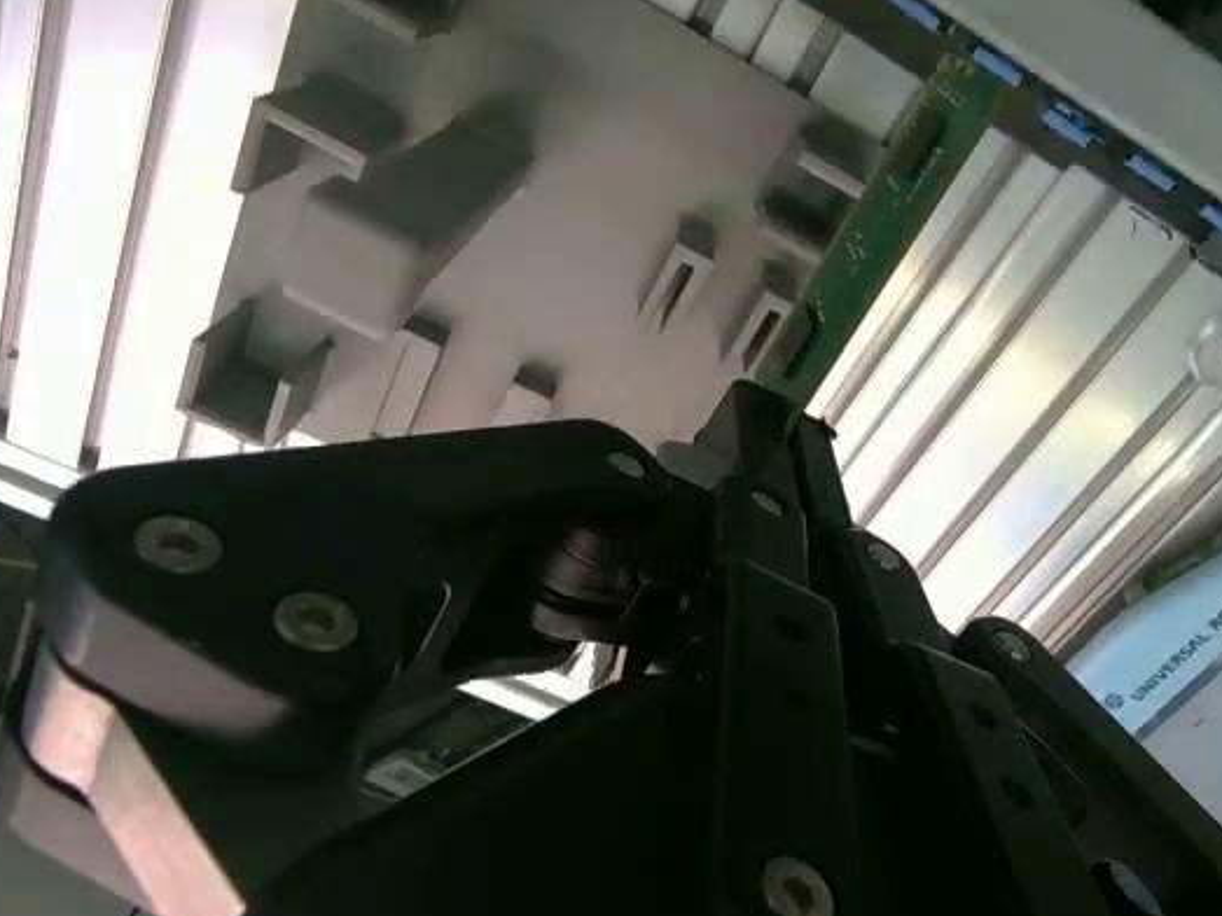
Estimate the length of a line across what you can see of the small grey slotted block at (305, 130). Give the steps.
True size ≈ 5.3 cm
Edges: (243, 137), (403, 120)
Size in the image = √((403 - 243)² + (137 - 120)²) = 161 px
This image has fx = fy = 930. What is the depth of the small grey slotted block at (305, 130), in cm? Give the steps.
Distance = focal length × true size / size in the image = 930 × 5.3 / 161 = 30.6 cm
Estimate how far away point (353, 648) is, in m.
0.07
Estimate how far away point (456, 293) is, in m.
0.36
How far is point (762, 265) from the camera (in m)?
0.35
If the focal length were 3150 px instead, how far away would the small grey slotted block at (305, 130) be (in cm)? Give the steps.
Distance = focal length × true size / size in the image = 3150 × 5.3 / 161 = 103.7 cm
